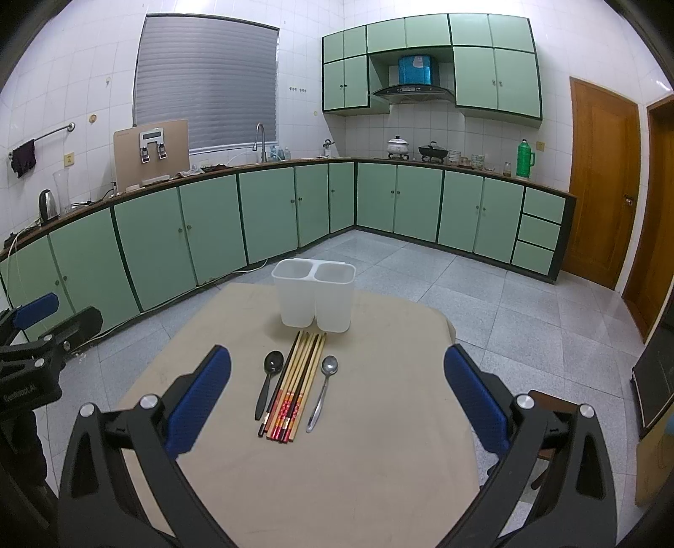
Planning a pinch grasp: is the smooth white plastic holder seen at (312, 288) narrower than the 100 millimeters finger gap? No
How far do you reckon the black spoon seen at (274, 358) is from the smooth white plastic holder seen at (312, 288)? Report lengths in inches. Roughly 5.6 inches in a straight line.
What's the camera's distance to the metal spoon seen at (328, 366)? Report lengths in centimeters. The metal spoon seen at (328, 366) sits about 42.2 centimeters away.
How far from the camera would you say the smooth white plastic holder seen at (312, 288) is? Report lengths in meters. Its depth is about 0.459 meters.
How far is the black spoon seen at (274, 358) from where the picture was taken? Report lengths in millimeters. Depth: 427 millimeters.
